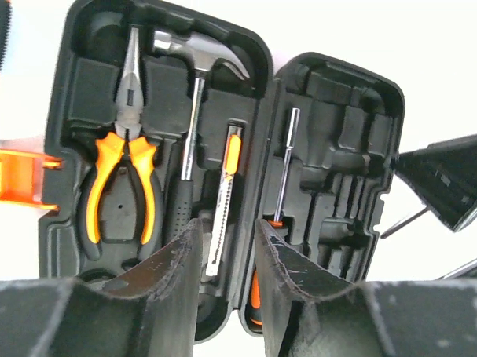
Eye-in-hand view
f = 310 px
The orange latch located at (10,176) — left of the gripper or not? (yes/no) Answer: yes
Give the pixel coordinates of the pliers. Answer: (106,165)
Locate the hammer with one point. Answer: (192,118)
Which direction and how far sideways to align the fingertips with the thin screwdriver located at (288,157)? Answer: Roughly 0.050 meters to the right.
